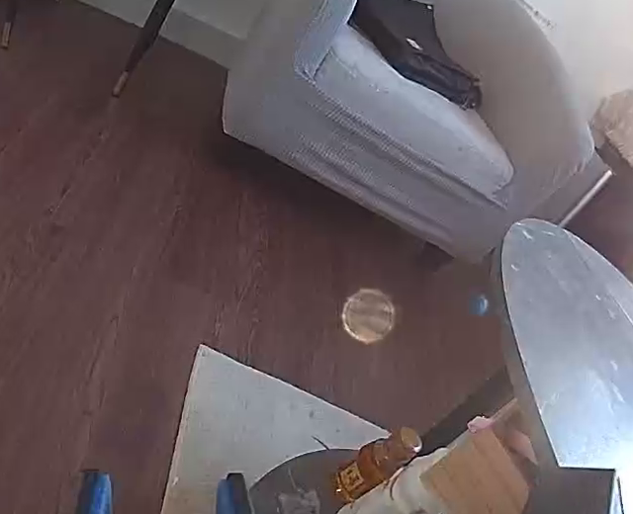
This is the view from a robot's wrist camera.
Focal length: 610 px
Query: Point [391, 101] and point [206, 71]: which is further from the camera?
Result: Point [206, 71], it's more distant.
Query: Which lies at a shorter distance from the camera: point [226, 2] or point [448, 116]?
Result: Pretty sure it's point [448, 116].
Query: depth from camera for point [453, 225]
Result: Its depth is about 132cm.
Query: Hey, which is nearer the camera, point [622, 383] or point [383, 305]?
Result: Point [622, 383] is closer to the camera.
Query: Please estimate how far point [206, 71] lies from point [453, 225].
Result: Looks like 80cm.
Query: Find the distance between point [622, 383] and point [448, 116].
Result: 93cm
Query: I'd like to know the distance between point [391, 101] and point [383, 305].
Result: The distance is about 42cm.
